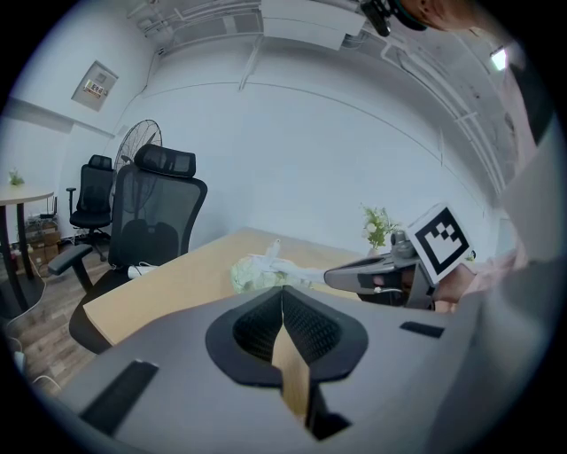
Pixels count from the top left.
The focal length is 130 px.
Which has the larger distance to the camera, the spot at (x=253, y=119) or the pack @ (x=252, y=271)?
spot at (x=253, y=119)
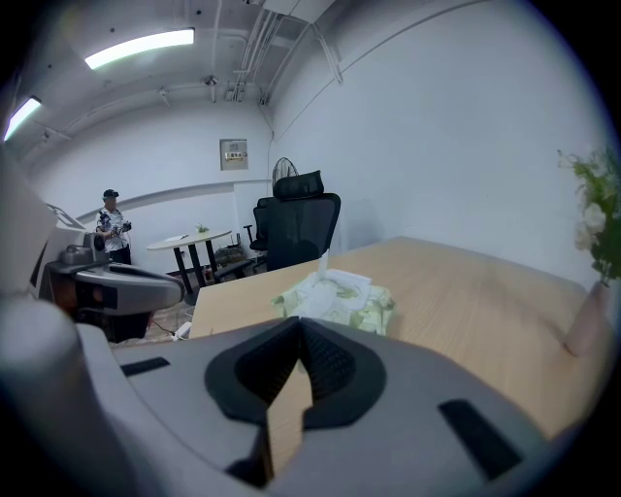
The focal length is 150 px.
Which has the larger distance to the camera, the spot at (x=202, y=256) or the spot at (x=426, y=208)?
spot at (x=202, y=256)
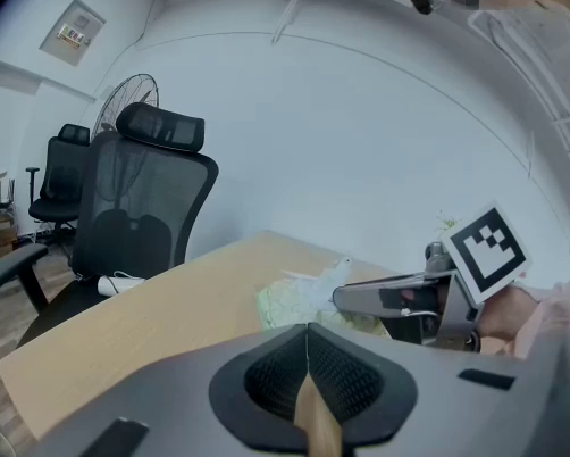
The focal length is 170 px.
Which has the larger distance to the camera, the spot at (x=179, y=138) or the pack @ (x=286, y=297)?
spot at (x=179, y=138)
